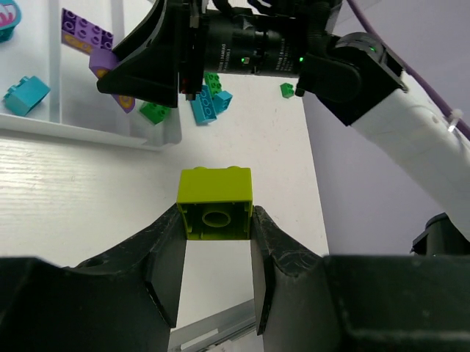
The z-distance from the camera to the green brick @ <214, 202> is 127mm.
The distance between the lens and the white tray @ <76, 111> is 345mm.
The actual distance between the white tray @ <76, 111> and the green brick @ <214, 202> is close to 296mm.
The green brick @ <214, 202> is roughly 33mm across.
